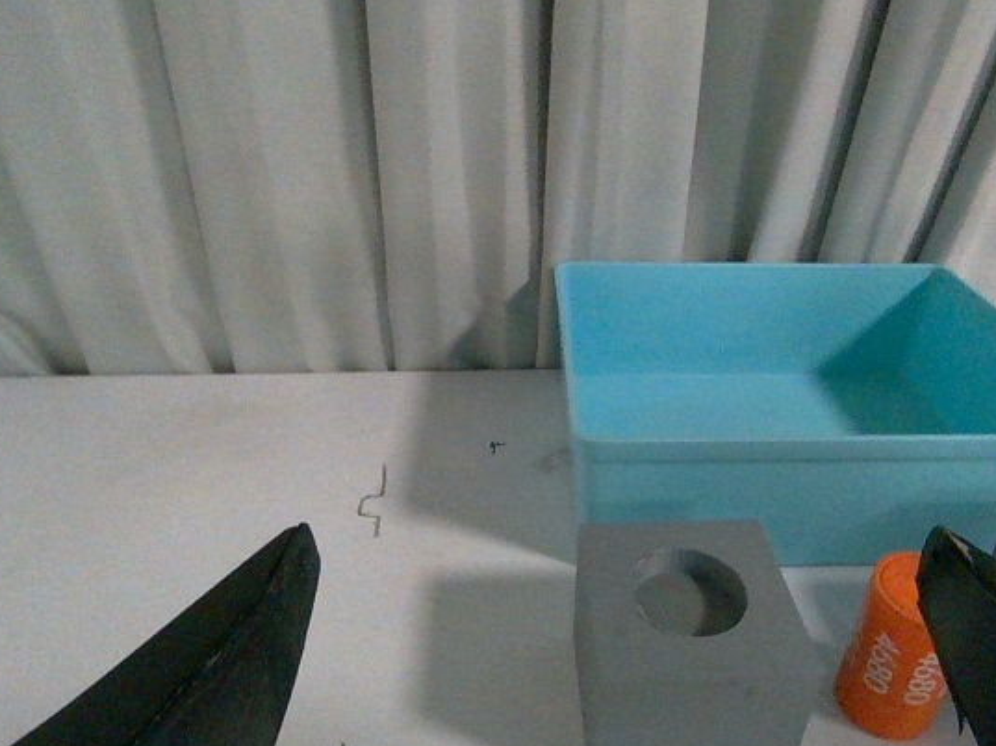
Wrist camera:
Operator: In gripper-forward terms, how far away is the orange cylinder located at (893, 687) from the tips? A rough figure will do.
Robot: 14 centimeters.
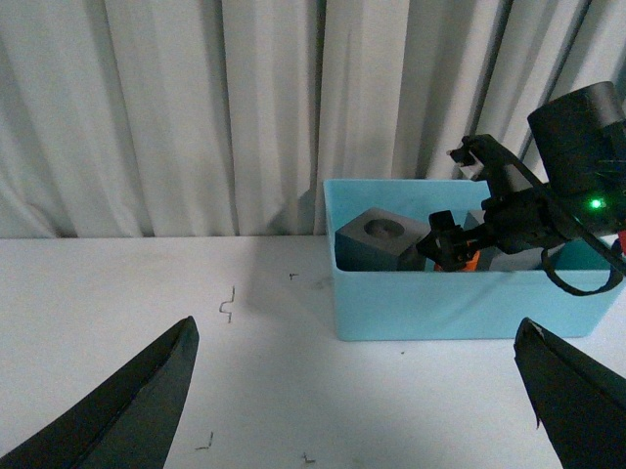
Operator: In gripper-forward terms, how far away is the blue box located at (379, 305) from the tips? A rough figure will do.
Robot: 24 centimeters.
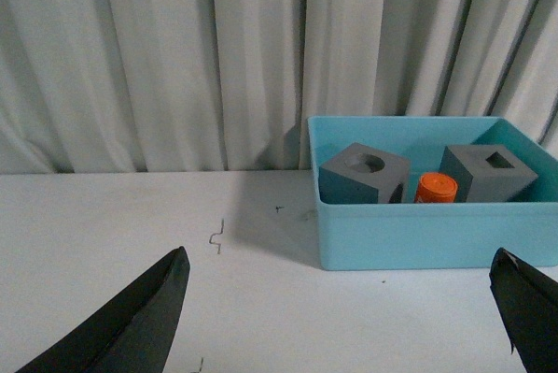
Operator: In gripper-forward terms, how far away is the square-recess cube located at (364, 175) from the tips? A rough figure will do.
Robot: 33 centimeters.
